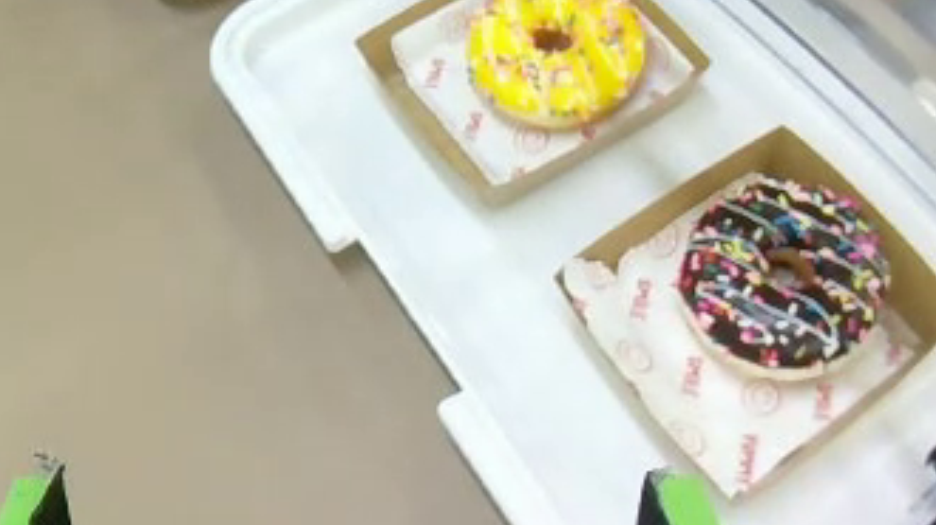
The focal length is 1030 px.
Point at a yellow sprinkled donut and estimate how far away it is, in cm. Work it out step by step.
Location: (557, 49)
Edge pixels: (469, 53), (645, 53)
Apparent span = 645 − 469 = 176 px
True span ≈ 9.2 cm
Depth = focal length × true span / apparent span = 1030 × 9.2 / 176 = 53.8 cm
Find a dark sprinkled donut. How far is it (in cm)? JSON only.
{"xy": [784, 271], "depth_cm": 41.8}
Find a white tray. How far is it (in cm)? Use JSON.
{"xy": [543, 424], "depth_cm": 44.5}
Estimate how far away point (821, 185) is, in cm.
44.9
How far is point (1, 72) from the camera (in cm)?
65.9
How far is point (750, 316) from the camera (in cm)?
40.8
